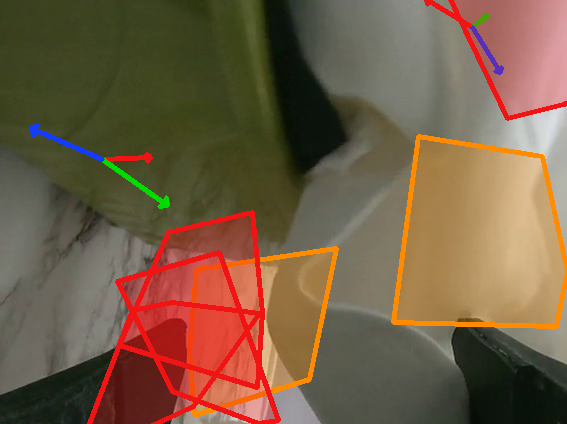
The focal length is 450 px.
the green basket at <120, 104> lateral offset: Left by 7 cm
